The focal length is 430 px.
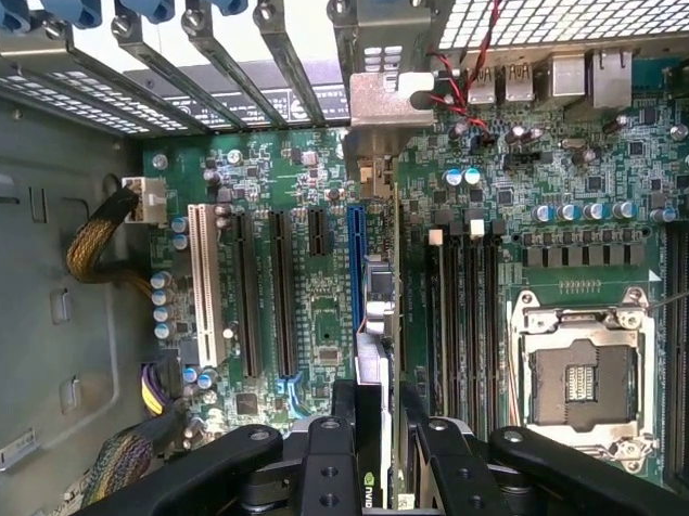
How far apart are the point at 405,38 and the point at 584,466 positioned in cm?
11.8

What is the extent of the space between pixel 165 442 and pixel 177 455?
2.96 inches

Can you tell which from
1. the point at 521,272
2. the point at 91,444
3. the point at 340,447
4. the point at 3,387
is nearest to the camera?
the point at 340,447

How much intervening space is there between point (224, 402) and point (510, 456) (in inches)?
7.06

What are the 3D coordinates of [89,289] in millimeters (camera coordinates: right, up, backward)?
(-118, -15, -196)

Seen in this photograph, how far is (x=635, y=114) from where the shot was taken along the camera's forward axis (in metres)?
0.22

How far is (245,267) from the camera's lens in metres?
0.23

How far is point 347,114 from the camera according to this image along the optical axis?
0.690ft

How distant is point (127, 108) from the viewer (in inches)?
7.02

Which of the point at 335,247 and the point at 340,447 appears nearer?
the point at 340,447

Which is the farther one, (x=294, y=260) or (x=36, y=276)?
(x=294, y=260)

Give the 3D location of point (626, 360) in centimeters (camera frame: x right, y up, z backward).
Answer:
(14.9, -5.4, -22.3)

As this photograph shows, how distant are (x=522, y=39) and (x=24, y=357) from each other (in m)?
0.23

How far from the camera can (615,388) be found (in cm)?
22.5

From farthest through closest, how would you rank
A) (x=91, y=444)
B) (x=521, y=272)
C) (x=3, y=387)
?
(x=521, y=272), (x=91, y=444), (x=3, y=387)

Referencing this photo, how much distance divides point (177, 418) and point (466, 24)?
0.666ft

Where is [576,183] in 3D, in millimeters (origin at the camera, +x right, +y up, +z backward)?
(120, 38, -220)

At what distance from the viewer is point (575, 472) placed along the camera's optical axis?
3.50 inches

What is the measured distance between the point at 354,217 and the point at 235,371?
4.24 inches

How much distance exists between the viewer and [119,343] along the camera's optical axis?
8.50 inches

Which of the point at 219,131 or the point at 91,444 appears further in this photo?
the point at 219,131

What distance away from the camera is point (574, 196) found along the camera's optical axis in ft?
0.72

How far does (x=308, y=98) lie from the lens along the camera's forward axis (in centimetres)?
18.3
